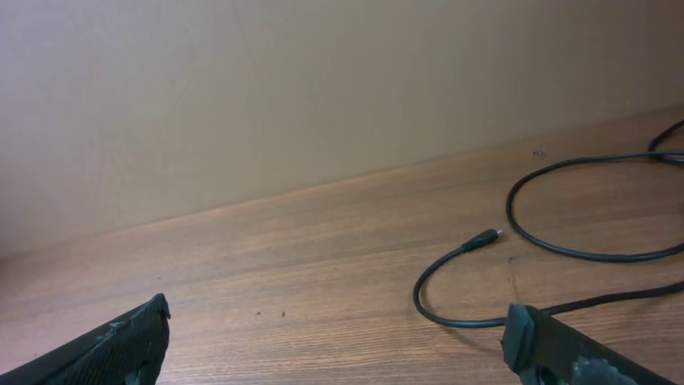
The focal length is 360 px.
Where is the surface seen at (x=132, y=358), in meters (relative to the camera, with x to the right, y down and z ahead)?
(-0.047, 0.037, 0.079)

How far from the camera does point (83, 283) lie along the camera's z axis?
0.582 metres

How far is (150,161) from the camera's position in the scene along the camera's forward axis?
67.8 cm

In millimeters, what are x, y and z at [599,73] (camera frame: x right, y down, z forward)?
(382, -176, 520)

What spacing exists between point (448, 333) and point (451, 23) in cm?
42.7

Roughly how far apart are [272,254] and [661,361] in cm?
40.2

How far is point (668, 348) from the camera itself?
23.8 centimetres

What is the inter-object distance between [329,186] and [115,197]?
457 millimetres

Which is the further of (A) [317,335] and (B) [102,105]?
(B) [102,105]

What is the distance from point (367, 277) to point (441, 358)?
0.128m

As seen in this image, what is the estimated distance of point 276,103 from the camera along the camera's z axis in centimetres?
59.7

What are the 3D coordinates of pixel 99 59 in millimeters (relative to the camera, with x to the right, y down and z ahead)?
(-409, -225, 592)

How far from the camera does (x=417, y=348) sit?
0.295m

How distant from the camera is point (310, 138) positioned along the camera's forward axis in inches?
24.42

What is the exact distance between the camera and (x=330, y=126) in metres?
0.606

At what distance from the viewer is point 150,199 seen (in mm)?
722

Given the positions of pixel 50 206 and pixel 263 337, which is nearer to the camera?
pixel 263 337

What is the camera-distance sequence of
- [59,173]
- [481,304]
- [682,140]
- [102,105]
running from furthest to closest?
[59,173]
[102,105]
[682,140]
[481,304]

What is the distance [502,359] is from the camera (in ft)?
0.872

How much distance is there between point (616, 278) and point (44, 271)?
900 millimetres

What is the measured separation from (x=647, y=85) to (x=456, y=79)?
278mm

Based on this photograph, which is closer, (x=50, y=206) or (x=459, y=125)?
(x=459, y=125)

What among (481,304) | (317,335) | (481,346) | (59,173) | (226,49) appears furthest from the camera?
(59,173)
